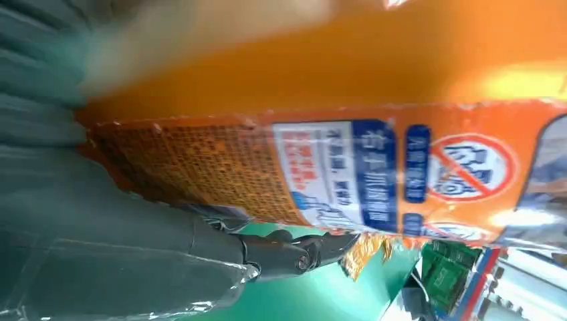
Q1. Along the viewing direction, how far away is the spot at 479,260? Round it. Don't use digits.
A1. two hundred thirty-nine centimetres

